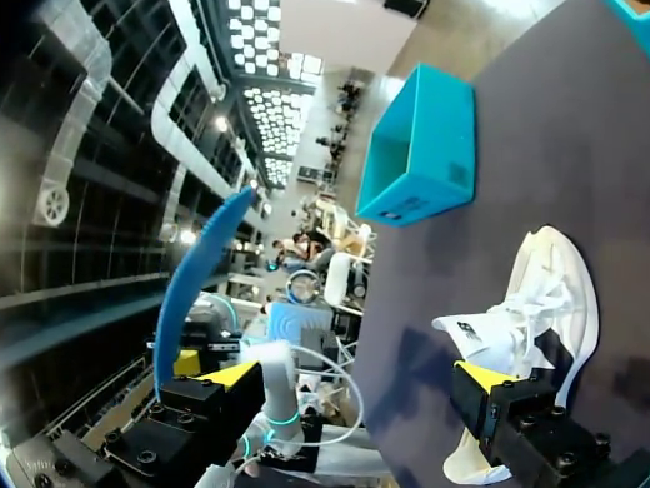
The estimated depth of pixel column 231, row 433 from the camera is 3.0 inches.
Pixel column 428, row 177 appears at a camera distance of 16.3 inches.
Looking through the camera, pixel column 374, row 348 is about 30.7 inches away.
Measured in 3D, the distance from pixel column 374, row 348 to pixel column 450, row 110 is 27.7 inches.
Checking pixel column 213, row 71 against pixel column 450, row 110, the one with less depth is pixel column 450, row 110.
